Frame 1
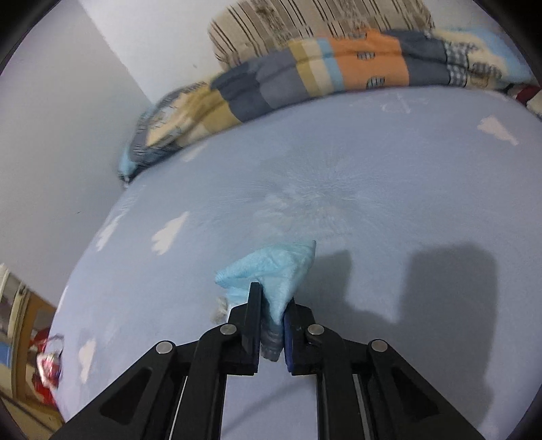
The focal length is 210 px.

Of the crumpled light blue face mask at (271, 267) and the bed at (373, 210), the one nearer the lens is the crumpled light blue face mask.
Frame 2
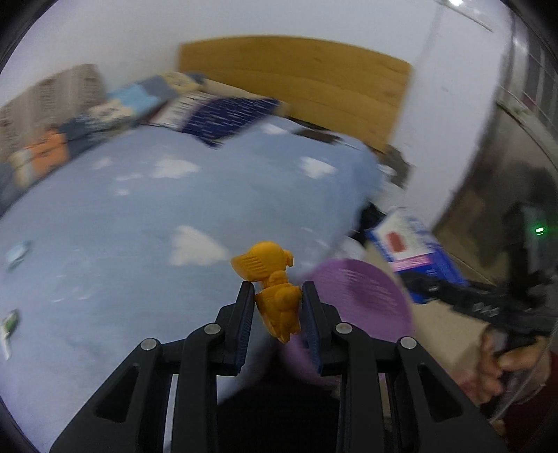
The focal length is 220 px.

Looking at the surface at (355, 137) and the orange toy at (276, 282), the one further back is the surface at (355, 137).
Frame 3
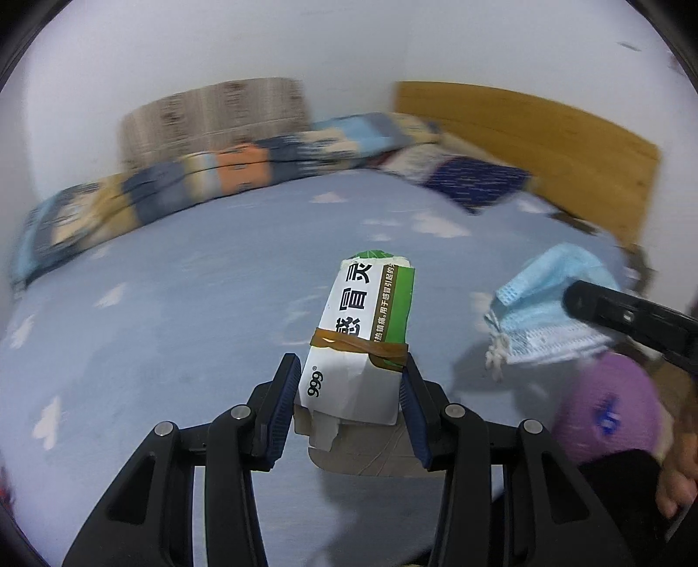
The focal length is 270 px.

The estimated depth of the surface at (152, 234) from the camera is 58.7 cm.
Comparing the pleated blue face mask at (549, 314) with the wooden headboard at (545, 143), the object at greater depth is the wooden headboard.
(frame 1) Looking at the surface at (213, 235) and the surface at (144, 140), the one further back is the surface at (144, 140).
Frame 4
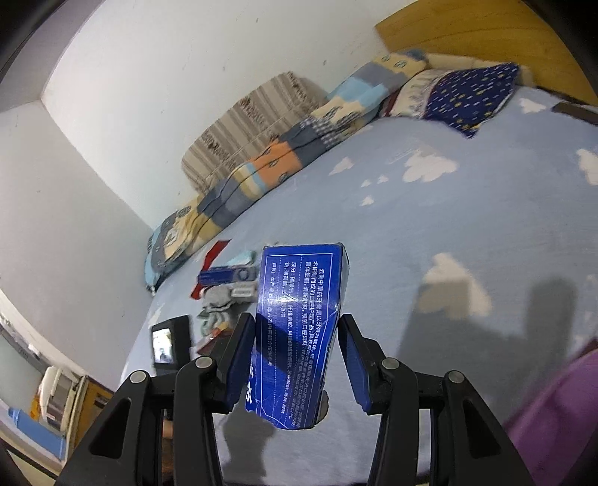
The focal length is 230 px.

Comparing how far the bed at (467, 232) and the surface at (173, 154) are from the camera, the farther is the surface at (173, 154).
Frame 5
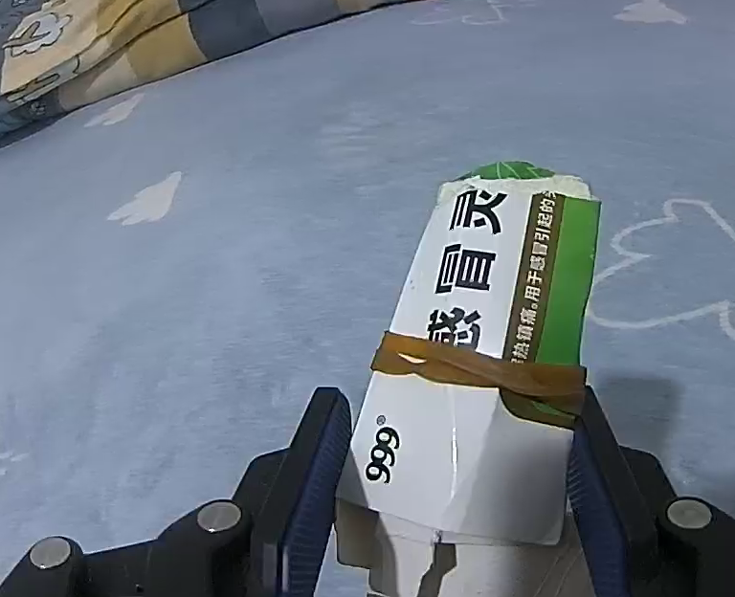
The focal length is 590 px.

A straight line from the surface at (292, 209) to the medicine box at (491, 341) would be 34.7 cm long.
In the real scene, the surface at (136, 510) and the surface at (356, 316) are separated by 16.3 cm, point to point.
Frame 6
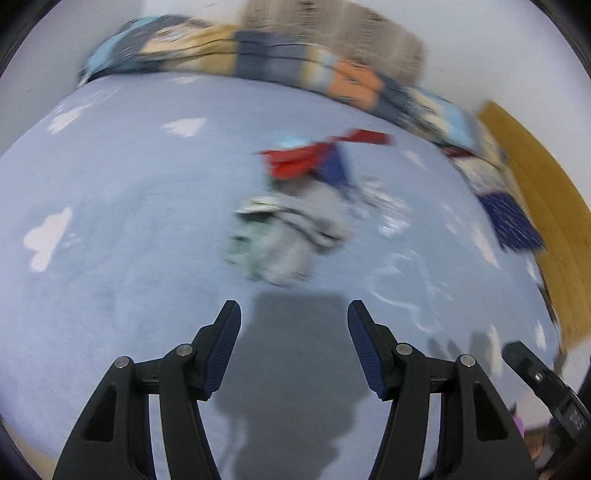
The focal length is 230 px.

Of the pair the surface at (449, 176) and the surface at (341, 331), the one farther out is the surface at (449, 176).
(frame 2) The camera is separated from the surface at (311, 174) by 52.2 cm.
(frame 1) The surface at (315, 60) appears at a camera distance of 34.4 cm.
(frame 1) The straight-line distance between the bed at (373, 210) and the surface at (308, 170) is 10.6 cm.
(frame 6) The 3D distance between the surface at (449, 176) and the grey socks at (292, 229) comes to 67.4 cm.
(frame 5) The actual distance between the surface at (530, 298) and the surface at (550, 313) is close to 0.5 cm.
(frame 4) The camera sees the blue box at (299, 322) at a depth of 11.1 cm.
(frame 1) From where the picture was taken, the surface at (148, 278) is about 25.2 cm away.
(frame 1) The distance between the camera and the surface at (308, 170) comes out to 24.7 cm.
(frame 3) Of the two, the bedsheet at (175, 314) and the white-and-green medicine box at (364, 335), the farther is the bedsheet.
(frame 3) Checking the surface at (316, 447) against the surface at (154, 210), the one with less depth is the surface at (316, 447).
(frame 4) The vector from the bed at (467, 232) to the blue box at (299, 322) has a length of 27.4 cm.
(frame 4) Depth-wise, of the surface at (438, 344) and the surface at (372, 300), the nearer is the surface at (438, 344).
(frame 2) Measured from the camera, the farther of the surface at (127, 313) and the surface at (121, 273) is the surface at (121, 273).
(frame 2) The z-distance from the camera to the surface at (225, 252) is 33.3 cm.
